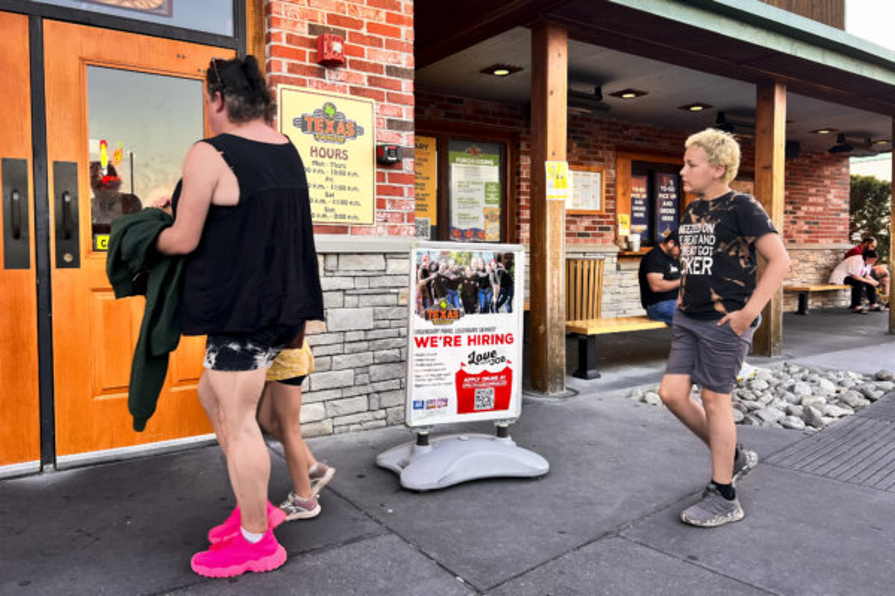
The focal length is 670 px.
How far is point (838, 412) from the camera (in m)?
4.76
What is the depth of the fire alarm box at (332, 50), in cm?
387.5
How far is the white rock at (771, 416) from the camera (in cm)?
463.7
